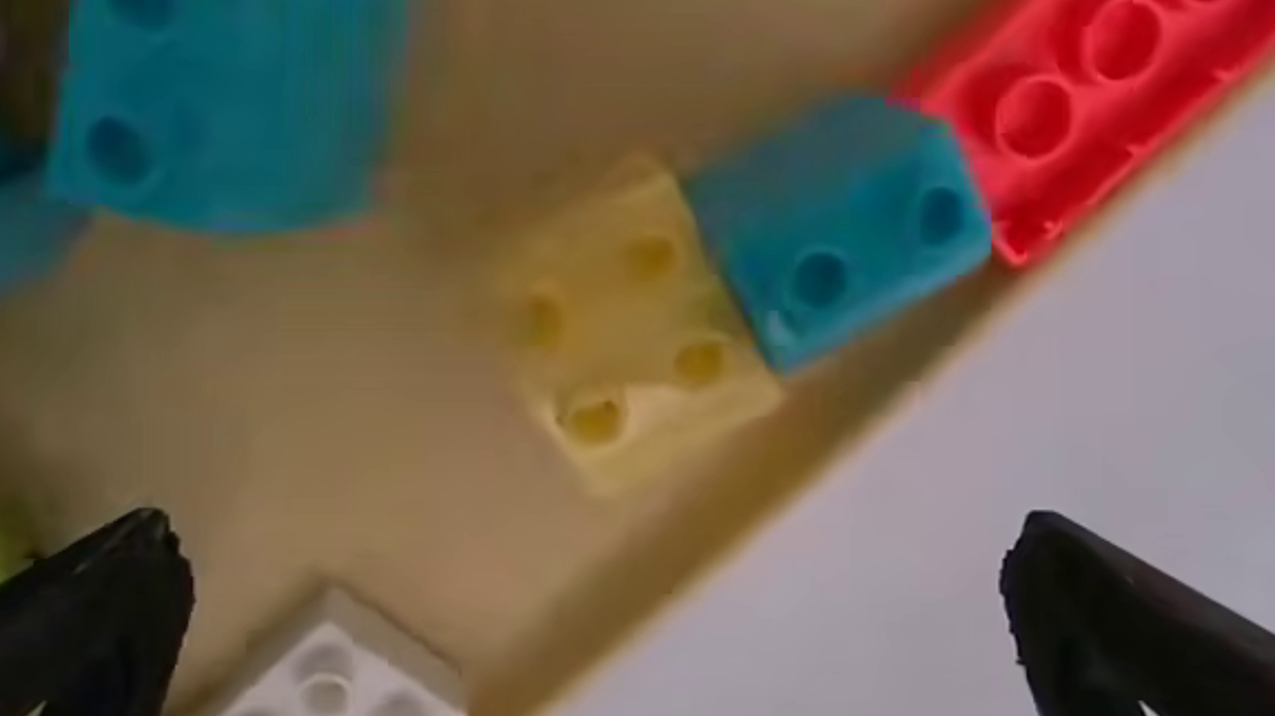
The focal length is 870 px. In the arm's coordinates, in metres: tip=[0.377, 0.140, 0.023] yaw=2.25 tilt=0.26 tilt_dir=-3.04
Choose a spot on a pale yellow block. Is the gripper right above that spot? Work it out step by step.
Pale yellow block: at (637, 360)
Going straight down, the gripper lands at: (561, 449)
Offset right in the image ≈ 0.011 m
Offset up in the image ≈ 0.013 m
Image right, in the arm's axes = (cos(yaw), sin(yaw)) = (cos(2.25), sin(2.25)) = (-0.628, 0.778)
Image up, in the arm's axes = (-sin(yaw), cos(yaw)) = (-0.778, -0.628)
Move = offset right × image right + offset up × image up = 0.011 × (-0.628, 0.778) + 0.013 × (-0.778, -0.628) = (-0.017, 0.000) m
Goal = tip + move = (0.377, 0.140) + (-0.017, 0.000) = (0.360, 0.140) m
Length of the move = √((-0.017)² + 0.000²) = 0.017 m
Lined up (within 0.02 m)? 0.017 < 0.02, so yes
